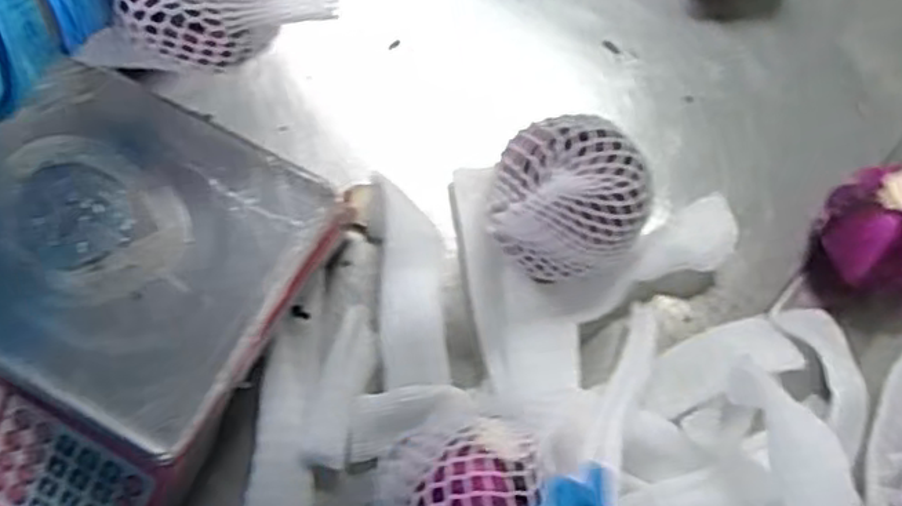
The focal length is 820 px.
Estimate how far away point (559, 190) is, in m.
0.571
